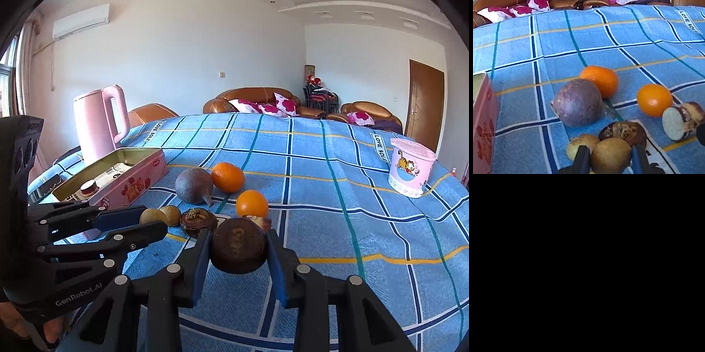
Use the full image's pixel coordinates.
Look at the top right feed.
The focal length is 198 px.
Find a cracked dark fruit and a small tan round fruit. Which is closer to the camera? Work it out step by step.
Cracked dark fruit: pixel (623, 133), depth ≈ 16.0 cm
Small tan round fruit: pixel (610, 161), depth ≈ 11.2 cm
Depths: 11.2 < 16.0
Closer to the camera: small tan round fruit
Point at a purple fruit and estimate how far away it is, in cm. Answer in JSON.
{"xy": [579, 103], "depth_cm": 17.3}
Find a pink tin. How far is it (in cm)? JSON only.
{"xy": [476, 139], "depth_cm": 13.5}
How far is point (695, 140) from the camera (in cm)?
17.9
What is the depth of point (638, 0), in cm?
307.0
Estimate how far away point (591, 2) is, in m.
3.10
